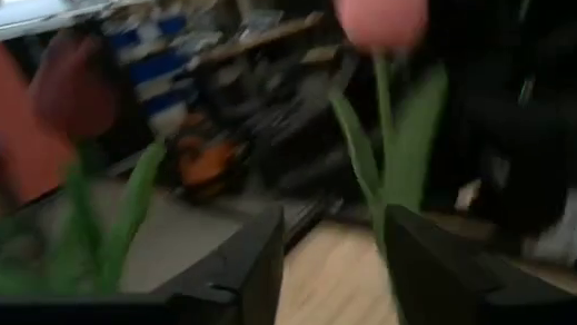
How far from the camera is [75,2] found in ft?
14.663

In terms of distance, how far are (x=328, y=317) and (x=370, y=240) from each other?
126 millimetres

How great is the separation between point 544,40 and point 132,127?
15.364 feet

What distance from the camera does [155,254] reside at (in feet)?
7.762

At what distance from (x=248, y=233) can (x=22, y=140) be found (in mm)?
4376

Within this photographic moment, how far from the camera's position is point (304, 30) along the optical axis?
3632 mm

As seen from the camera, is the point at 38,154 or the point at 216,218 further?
the point at 38,154

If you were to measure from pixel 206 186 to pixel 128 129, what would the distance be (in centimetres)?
219.0

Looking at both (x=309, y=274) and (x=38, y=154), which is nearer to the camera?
(x=309, y=274)

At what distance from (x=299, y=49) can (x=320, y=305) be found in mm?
3516

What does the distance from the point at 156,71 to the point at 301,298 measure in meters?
4.629

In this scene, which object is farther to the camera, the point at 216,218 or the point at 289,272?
the point at 216,218

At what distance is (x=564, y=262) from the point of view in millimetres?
320

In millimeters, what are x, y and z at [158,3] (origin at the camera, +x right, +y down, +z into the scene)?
(-1680, -2053, 4723)

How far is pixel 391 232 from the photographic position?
0.102m

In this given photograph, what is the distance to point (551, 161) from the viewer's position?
12.9 centimetres

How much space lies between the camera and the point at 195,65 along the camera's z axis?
3.524 m

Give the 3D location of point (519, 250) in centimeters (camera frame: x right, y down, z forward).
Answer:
(23.4, 8.9, 34.8)

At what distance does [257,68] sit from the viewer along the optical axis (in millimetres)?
3528

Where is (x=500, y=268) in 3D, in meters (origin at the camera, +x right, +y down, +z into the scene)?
(0.040, 0.020, 0.065)

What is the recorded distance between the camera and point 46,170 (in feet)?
12.331

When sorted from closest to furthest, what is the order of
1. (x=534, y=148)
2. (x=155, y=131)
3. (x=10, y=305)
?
(x=10, y=305), (x=534, y=148), (x=155, y=131)

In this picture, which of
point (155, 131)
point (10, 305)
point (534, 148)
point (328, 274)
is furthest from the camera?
point (155, 131)
